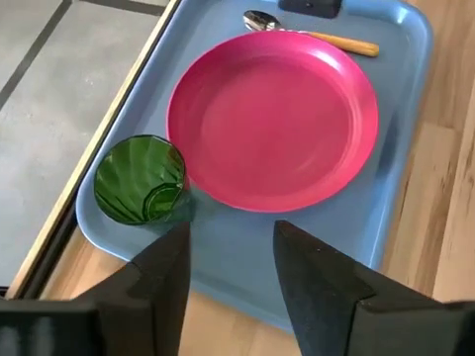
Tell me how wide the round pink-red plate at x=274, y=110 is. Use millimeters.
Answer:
Probably around 248mm.
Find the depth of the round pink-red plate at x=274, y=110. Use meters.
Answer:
Depth: 0.418m.
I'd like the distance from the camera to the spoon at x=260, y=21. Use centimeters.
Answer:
Its depth is about 45.9cm.
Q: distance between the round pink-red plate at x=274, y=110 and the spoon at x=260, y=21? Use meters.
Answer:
0.144m
